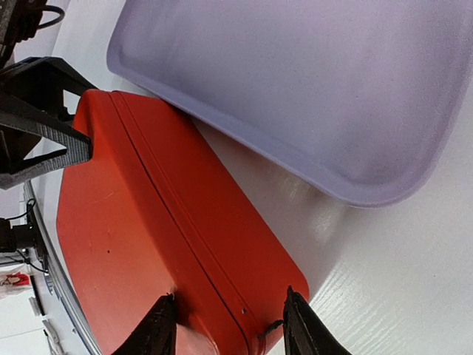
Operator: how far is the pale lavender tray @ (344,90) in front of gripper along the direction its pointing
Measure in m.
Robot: Something like 0.061 m.
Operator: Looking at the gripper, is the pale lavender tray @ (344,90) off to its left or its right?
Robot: Right.
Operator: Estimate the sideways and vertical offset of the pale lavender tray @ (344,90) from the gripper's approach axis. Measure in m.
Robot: Go 0.058 m to the right and 0.077 m up.
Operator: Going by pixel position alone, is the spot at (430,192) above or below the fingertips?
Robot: In the picture, the spot at (430,192) is above the fingertips.
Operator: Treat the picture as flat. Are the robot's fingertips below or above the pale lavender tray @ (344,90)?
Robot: In the picture, the robot's fingertips are below the pale lavender tray @ (344,90).
